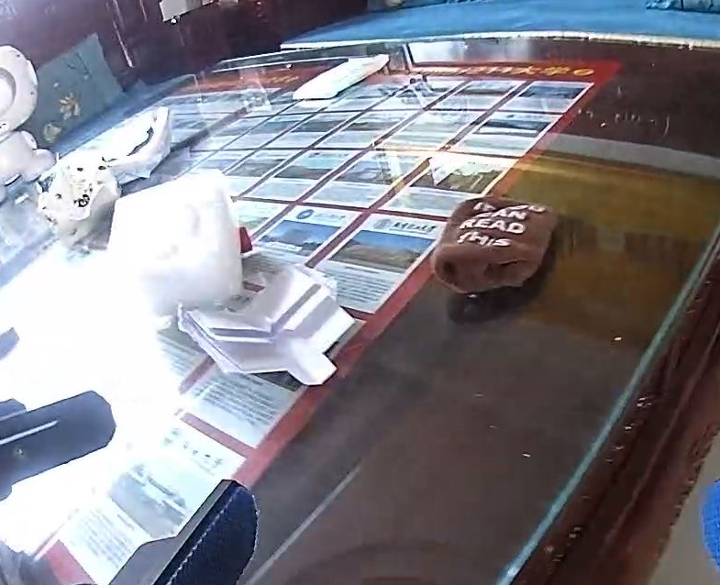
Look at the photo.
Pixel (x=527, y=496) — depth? About 203 millimeters.
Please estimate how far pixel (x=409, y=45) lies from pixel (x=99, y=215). I get 604 millimeters.
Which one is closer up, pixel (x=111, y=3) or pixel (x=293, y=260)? Pixel (x=293, y=260) sits closer.
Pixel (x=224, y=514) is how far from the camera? Approximately 101 millimeters.
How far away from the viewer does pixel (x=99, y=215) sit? About 594 millimeters.
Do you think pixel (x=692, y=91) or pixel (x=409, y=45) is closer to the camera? Pixel (x=692, y=91).
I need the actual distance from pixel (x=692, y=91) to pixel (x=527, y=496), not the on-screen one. I get 496 millimeters.
